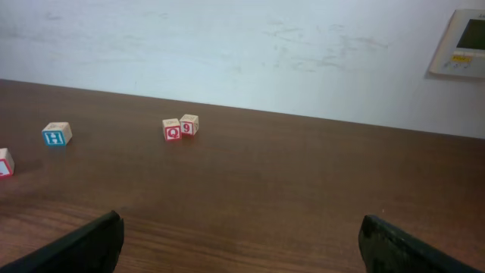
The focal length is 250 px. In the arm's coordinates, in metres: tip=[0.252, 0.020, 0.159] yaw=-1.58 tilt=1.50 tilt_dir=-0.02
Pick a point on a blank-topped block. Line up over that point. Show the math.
Blank-topped block: pixel (56, 132)
Spot straight below the gripper: below the image
Error right in the image: about -0.302 m
Error up in the image: about 0.294 m
Image right, in the arm's axes = (cos(yaw), sin(yaw)) = (cos(-1.58), sin(-1.58)) = (-0.009, -1.000)
Image up, in the arm's axes = (-sin(yaw), cos(yaw)) = (1.000, -0.009)
Move = error right * image right + error up * image up = -0.302 * (-0.009, -1.000) + 0.294 * (1.000, -0.009) = (0.297, 0.299) m
Target = tip + move = (0.252, 0.020) + (0.297, 0.299) = (0.549, 0.319) m
Distance to move = sqrt(0.297^2 + 0.299^2) = 0.421 m
Lined up already (within 0.02 m)? 0.421 >= 0.02, so no
